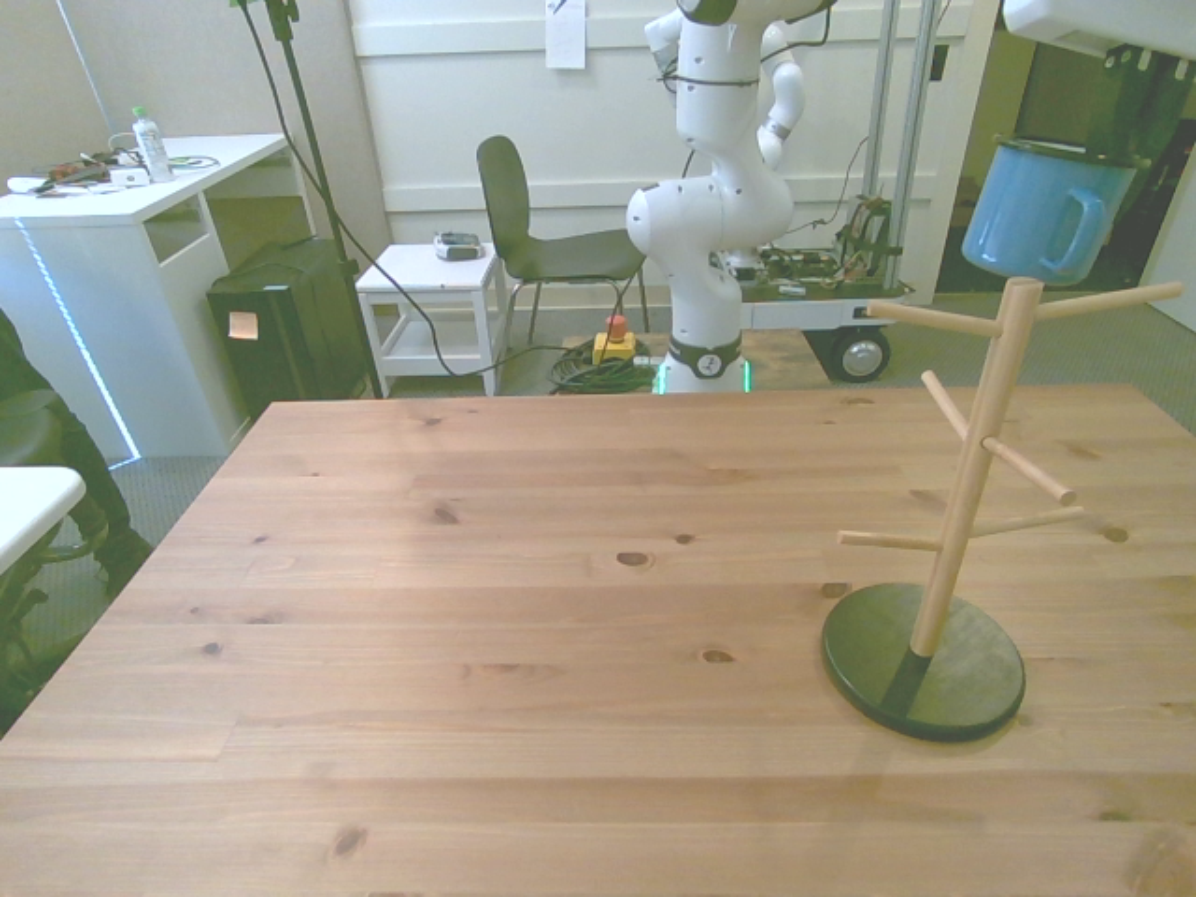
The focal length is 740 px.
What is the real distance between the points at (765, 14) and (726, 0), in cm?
6.4
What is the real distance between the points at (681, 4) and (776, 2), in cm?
10.8
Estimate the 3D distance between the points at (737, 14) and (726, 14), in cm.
1.6
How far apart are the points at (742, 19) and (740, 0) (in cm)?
3.6
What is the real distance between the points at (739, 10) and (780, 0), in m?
0.049
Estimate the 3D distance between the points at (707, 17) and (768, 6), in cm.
7.2
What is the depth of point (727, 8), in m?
0.819
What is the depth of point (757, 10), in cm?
83.6
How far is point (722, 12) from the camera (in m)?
0.823
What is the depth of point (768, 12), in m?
0.845
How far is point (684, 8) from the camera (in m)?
0.841
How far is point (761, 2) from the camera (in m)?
0.827
